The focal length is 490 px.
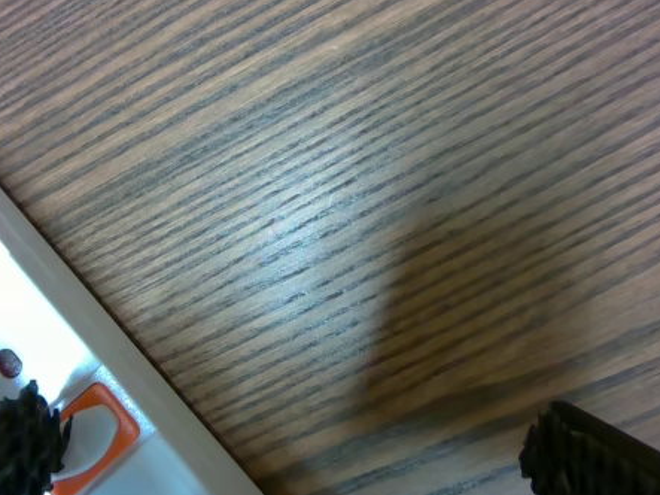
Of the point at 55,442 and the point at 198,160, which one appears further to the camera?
the point at 198,160

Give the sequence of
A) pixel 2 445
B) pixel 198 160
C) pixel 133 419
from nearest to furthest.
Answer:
pixel 2 445
pixel 133 419
pixel 198 160

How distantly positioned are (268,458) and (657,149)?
0.387ft

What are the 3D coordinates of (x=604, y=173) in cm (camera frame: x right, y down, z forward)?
(6.3, -1.7, 11.5)

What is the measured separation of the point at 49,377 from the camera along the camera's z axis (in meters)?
0.103

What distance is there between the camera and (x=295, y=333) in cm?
12.1

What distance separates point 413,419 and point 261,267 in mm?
52

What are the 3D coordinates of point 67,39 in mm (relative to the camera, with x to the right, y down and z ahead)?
(-72, -57, 128)

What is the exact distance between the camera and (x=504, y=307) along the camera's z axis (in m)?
0.116

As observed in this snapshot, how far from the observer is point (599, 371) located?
11.4 cm

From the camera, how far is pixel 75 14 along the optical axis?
128 millimetres

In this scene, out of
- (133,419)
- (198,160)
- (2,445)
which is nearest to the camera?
(2,445)

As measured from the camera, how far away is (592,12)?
0.379 feet

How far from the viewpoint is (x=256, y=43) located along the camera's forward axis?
0.123m

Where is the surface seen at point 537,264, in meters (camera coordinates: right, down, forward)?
(0.048, 0.004, 0.116)

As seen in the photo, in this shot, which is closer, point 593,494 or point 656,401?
point 593,494

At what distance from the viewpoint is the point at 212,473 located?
107 mm

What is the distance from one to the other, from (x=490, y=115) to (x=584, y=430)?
0.233ft

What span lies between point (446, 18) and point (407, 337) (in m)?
0.078

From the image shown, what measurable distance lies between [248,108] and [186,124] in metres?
0.017

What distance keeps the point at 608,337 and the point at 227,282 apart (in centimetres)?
9.2

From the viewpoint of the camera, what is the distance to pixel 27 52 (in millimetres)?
129
